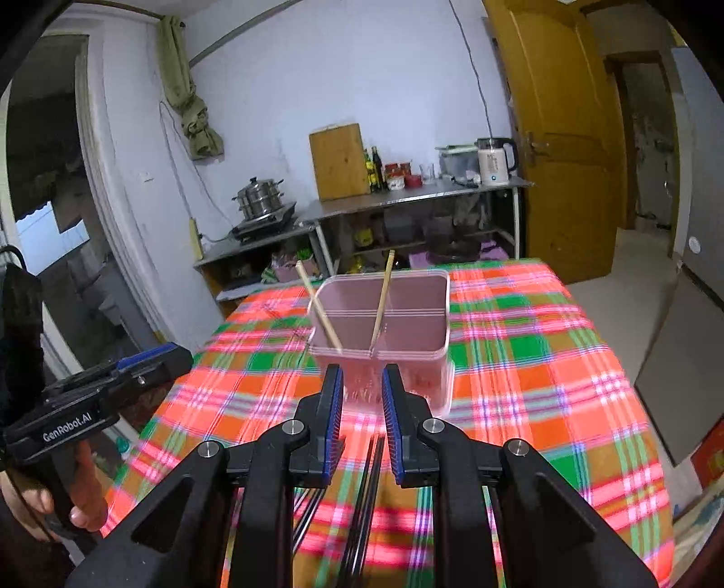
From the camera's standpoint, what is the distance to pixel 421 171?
1.478m

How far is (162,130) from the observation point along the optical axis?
3.388 ft

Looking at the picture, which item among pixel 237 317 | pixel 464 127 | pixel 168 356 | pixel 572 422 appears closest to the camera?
pixel 168 356

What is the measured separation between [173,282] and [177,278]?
38 millimetres

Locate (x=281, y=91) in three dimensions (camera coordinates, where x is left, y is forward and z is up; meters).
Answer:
(0.483, 1.298, 1.306)

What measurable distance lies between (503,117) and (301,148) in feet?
4.303

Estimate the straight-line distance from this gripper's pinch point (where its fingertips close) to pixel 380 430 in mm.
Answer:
208

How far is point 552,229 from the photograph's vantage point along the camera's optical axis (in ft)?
4.276

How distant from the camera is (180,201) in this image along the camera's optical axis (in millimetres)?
1245

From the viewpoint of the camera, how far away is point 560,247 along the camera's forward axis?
53.49 inches

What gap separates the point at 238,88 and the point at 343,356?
6.232ft

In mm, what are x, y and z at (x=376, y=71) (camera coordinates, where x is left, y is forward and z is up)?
(-99, 1226, 1378)

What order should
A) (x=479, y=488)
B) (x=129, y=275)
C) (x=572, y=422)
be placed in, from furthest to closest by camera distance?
(x=129, y=275) > (x=572, y=422) > (x=479, y=488)

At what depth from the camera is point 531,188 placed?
1.195m

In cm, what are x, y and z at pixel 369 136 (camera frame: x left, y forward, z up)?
(-5.3, 145.0, 99.8)

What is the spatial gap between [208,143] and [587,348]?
1.994 meters

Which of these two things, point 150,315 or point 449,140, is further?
point 449,140

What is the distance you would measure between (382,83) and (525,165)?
94.4cm

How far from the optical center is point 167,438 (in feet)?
1.092

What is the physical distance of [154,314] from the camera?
3.877ft

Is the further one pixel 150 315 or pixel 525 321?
pixel 150 315

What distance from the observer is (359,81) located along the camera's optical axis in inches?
49.86

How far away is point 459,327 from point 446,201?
4.409 feet

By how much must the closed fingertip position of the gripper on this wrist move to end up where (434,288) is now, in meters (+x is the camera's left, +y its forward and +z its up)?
(-0.082, 0.173, 0.053)

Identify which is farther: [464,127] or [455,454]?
[464,127]

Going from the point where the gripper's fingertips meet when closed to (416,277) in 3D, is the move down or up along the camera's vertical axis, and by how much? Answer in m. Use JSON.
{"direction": "up", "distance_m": 0.066}

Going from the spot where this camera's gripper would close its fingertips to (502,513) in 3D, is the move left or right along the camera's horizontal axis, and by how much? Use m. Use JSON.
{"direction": "right", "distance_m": 0.036}
